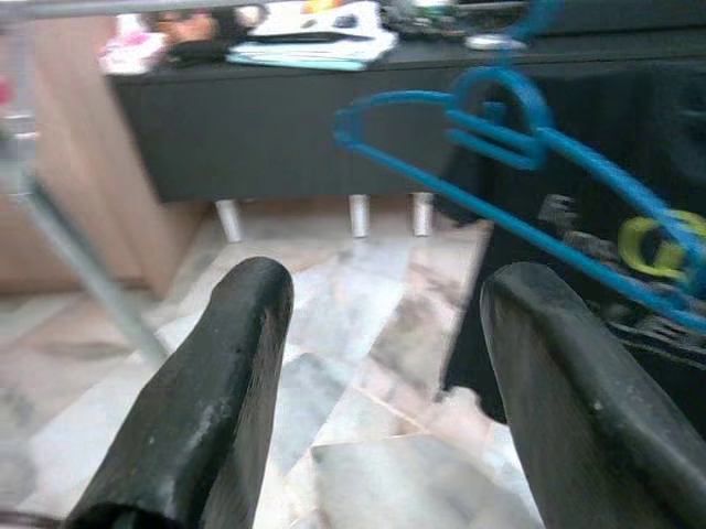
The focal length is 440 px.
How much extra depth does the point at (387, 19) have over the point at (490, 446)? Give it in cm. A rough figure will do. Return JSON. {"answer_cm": 25}
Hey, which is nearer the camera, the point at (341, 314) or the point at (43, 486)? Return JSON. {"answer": "point at (43, 486)"}
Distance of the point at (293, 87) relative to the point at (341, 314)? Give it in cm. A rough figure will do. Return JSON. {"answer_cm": 55}
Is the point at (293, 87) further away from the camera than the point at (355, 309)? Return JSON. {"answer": false}
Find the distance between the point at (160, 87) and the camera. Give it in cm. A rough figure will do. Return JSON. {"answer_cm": 95}
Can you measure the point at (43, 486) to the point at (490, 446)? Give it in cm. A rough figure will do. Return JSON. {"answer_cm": 87}
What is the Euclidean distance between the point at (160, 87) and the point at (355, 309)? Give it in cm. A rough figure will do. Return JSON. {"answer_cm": 68}
